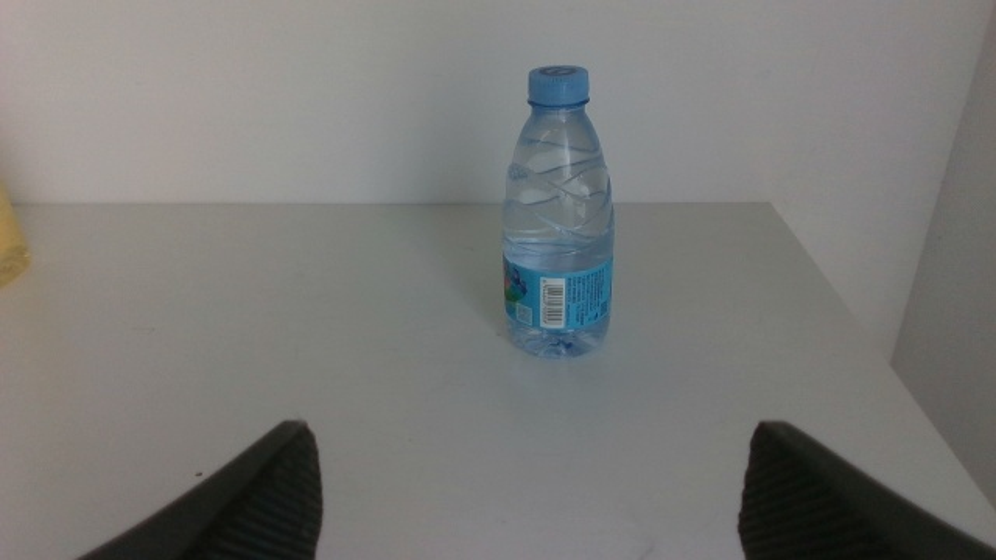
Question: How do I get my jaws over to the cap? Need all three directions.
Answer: 2.3 cm to the right, then 4.5 cm up, then 25.9 cm forward

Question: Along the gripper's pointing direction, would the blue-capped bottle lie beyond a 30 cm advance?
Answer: no

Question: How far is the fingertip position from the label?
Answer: 26.9 cm

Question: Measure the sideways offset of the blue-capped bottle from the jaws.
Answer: 2.5 cm to the right

